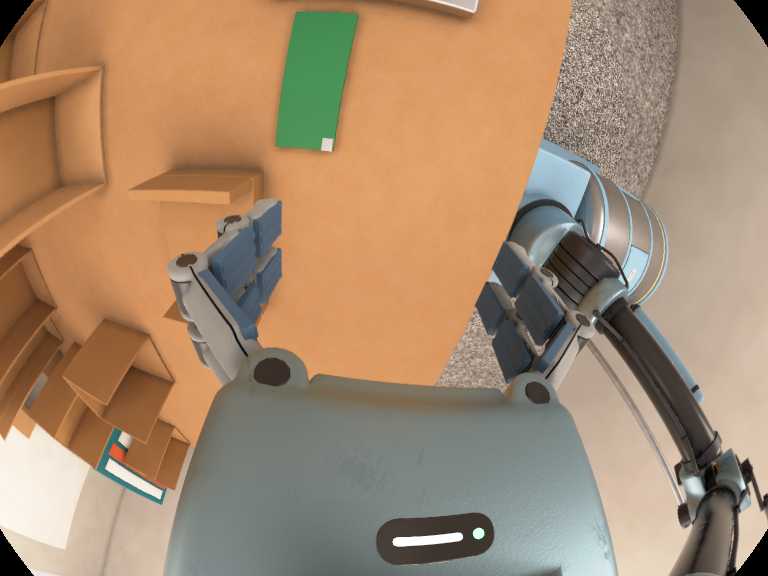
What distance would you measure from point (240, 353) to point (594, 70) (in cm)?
160.6

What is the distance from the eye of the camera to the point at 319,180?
43.2 centimetres

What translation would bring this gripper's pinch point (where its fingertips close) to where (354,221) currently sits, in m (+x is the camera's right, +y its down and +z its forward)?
(-0.056, -0.102, 0.331)

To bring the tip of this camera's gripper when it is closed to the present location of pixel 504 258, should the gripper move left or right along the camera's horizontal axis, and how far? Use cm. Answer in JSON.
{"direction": "right", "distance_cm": 6.3}

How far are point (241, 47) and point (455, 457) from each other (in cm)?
54.7

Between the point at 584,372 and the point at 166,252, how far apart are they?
2.180 meters

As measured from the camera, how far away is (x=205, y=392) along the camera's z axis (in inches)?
33.70

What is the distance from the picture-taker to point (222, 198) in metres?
0.316

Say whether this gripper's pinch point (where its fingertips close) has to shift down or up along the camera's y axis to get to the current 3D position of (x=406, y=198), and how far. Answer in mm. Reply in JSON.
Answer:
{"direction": "up", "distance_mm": 138}

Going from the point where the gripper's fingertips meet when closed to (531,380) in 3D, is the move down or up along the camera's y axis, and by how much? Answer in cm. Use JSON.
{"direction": "down", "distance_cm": 4.1}

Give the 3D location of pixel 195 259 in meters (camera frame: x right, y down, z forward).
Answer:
(-0.061, -0.009, 0.073)

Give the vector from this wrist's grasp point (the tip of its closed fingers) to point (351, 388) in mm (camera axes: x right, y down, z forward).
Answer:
(-10, 38, -93)

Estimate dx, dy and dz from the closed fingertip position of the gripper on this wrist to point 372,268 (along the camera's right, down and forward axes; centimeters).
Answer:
(-2.6, -2.2, 38.9)

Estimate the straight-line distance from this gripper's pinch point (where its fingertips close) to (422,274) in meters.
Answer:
0.404

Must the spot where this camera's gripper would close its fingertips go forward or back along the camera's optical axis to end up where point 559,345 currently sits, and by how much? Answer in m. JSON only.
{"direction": "back", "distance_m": 0.072}

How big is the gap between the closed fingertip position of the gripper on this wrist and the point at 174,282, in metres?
0.106

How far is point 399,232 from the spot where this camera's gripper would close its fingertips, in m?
0.355

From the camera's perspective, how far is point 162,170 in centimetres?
39.1

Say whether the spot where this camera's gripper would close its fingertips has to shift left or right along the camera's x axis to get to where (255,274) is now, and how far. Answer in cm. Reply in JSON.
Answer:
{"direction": "left", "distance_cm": 6.5}

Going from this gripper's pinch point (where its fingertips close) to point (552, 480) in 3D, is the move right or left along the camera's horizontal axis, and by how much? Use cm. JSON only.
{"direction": "right", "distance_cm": 3.0}
